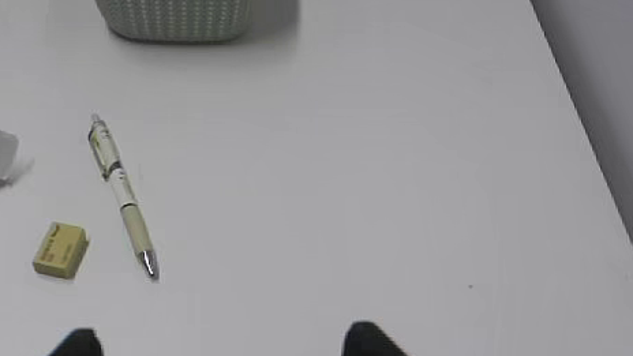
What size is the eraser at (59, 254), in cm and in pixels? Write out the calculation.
True span ≈ 3.2 cm
Endpoints: (51, 275), (71, 227)
Span in pixels = √((71 − 51)² + (275 − 227)²) = 52 px
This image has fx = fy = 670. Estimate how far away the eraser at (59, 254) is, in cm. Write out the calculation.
Distance = focal length × true span ÷ span in pixels = 670 × 3.2 ÷ 52 = 41.2 cm
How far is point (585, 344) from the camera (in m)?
0.391
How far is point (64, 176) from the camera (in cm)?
45.1
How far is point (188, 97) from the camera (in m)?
0.506
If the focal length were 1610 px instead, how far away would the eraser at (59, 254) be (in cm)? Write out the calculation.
Distance = focal length × true span ÷ span in pixels = 1610 × 3.2 ÷ 52 = 99.1 cm
